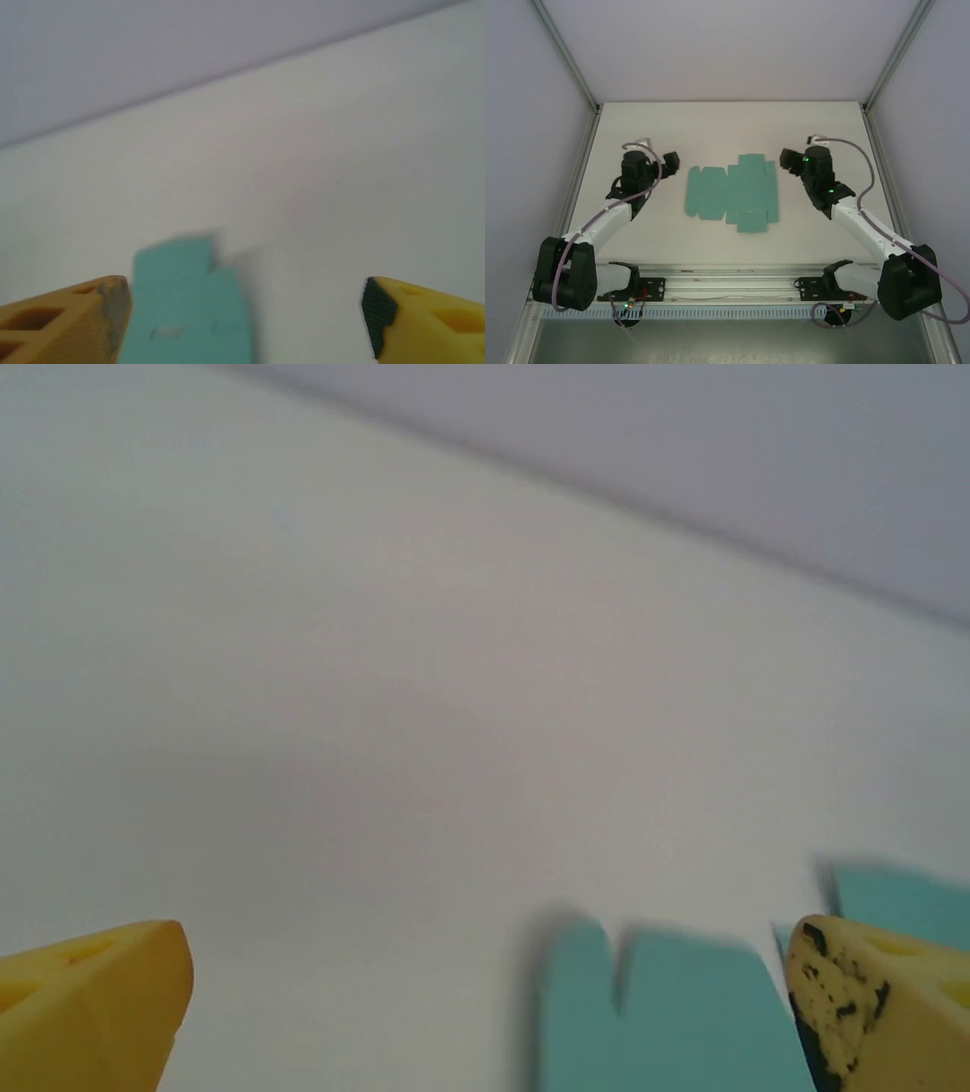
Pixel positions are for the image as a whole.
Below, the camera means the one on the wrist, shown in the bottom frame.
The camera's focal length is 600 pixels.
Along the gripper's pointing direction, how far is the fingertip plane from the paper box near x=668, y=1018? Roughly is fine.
11 cm

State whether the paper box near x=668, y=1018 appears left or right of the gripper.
right

